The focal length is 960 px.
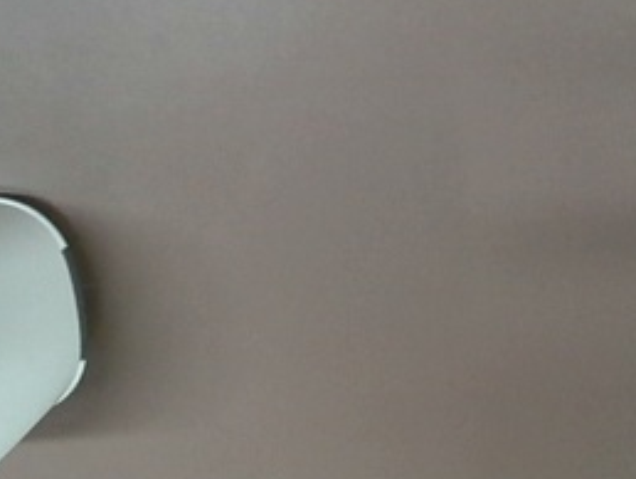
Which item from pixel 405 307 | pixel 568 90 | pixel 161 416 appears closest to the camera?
pixel 568 90

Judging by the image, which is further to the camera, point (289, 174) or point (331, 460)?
point (331, 460)

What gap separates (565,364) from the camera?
0.57 m

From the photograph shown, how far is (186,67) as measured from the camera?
553mm

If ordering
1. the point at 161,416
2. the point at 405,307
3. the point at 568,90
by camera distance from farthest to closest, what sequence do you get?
1. the point at 161,416
2. the point at 405,307
3. the point at 568,90

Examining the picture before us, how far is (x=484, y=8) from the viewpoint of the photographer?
0.52m

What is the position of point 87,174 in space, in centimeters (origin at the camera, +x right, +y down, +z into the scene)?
(-13.5, -3.9, 57.6)

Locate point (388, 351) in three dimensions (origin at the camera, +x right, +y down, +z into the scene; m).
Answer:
(0.043, 0.068, 0.580)

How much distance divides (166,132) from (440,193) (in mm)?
163

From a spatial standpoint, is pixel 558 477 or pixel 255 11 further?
pixel 558 477

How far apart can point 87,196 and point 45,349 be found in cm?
9.7

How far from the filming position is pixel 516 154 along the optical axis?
1.772 ft

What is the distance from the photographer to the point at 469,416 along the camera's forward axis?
58.4 centimetres

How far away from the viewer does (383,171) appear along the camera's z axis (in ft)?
1.81

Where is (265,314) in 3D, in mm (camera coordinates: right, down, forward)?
(-31, 45, 584)

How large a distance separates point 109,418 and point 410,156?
0.828 feet

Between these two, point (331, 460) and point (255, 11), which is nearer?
point (255, 11)

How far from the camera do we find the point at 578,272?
1.813 feet

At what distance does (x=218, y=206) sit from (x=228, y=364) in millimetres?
99

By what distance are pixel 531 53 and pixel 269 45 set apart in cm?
14.7

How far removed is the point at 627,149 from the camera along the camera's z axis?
53.1cm

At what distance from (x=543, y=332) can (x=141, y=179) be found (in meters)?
0.26

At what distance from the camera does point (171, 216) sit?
0.58 meters
